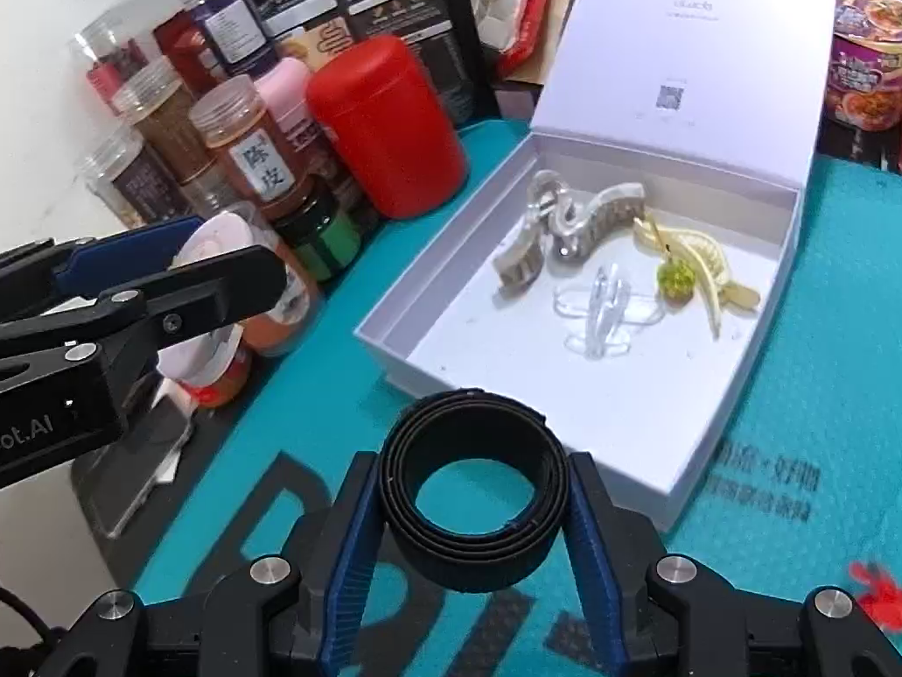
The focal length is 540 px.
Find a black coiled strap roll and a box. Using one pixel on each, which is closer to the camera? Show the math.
Black coiled strap roll: pixel (448, 427), depth ≈ 12.0 cm
Box: pixel (686, 79), depth ≈ 34.5 cm
Compare the depths: 12.0 < 34.5
Answer: black coiled strap roll
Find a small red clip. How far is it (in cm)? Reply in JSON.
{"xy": [890, 605], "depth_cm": 17.5}
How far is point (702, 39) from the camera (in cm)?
33.8
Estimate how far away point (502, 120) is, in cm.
53.7
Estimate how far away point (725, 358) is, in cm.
30.8
